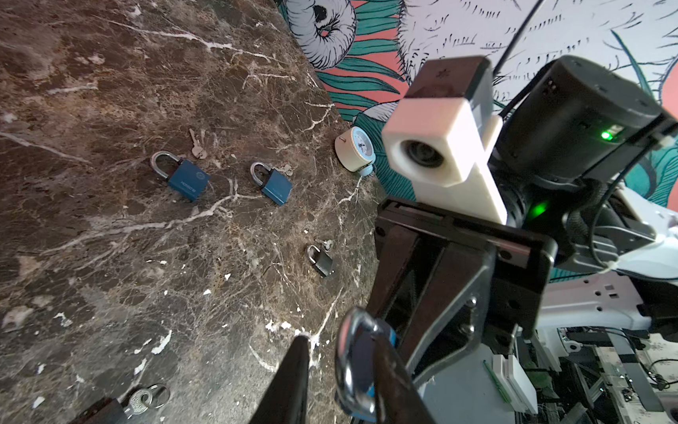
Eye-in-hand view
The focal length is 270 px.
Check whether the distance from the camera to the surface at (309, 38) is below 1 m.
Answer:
Yes
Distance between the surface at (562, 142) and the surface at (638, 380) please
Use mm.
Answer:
Roughly 831 mm.
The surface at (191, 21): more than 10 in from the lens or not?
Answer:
Yes
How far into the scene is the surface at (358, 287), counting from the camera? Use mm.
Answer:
The surface at (358, 287) sits about 494 mm away.
